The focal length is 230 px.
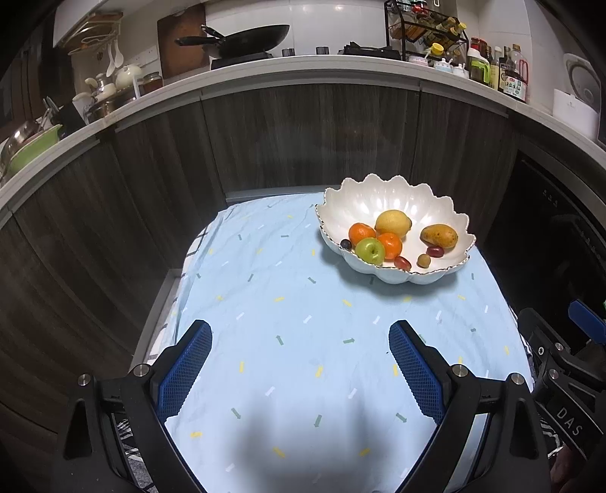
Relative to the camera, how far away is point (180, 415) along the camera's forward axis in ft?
0.69

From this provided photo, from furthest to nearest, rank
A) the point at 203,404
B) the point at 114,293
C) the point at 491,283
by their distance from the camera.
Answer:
the point at 114,293, the point at 491,283, the point at 203,404

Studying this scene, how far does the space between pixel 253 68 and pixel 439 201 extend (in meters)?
0.52

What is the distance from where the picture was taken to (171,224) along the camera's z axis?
0.78 meters

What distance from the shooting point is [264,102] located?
1.639 feet

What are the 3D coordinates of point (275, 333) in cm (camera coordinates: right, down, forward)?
(-3.2, 10.1, 30.0)

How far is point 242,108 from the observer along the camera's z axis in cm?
51.1

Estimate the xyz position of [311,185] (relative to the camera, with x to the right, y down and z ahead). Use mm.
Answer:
(36, -217, 677)

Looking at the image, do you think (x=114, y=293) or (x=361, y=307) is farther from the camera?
(x=114, y=293)

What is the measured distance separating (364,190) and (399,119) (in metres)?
0.27

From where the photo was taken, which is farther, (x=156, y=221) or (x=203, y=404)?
(x=156, y=221)

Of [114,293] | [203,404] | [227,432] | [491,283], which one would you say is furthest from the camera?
[114,293]

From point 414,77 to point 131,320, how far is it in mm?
1181

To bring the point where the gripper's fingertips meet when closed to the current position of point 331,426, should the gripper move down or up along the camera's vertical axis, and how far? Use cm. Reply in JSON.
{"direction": "down", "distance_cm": 15.0}

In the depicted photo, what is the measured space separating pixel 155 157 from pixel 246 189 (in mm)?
330

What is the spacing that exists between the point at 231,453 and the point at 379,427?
0.17 m

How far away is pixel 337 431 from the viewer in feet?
0.66

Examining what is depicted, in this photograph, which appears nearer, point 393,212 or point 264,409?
point 264,409

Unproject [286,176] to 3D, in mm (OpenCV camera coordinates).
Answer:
(-41, -238, 658)

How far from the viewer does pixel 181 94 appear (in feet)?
1.51

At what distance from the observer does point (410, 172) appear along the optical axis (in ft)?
2.04

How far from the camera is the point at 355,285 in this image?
350 mm

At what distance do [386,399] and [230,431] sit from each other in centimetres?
18.3

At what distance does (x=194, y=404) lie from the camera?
0.734ft

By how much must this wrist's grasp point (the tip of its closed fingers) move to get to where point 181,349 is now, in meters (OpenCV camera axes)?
(-0.048, 0.002, -0.050)

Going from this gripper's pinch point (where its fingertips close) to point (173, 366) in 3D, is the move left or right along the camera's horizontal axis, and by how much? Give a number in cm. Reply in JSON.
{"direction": "left", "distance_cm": 4.7}

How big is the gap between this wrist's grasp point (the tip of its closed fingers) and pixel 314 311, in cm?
19.7
